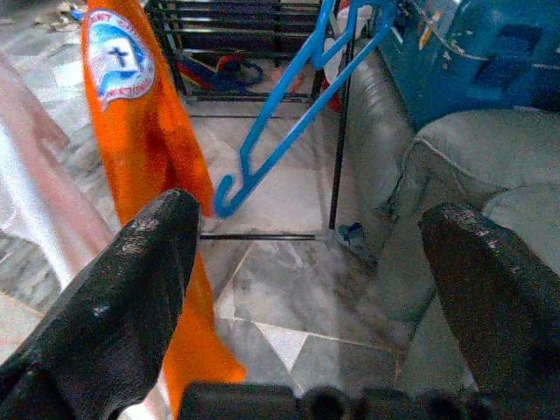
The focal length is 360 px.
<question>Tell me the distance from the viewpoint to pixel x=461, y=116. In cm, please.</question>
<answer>57.6 cm.</answer>
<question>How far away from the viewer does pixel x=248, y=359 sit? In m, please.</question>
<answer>0.818 m.</answer>
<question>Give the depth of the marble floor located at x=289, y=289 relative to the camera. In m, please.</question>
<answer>0.945 m.</answer>
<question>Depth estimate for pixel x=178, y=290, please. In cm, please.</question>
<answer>8.2 cm.</answer>
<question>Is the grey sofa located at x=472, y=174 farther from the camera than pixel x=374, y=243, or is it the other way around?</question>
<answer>Pixel x=374, y=243.</answer>
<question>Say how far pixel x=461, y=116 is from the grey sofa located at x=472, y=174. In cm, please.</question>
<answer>12.9 cm.</answer>
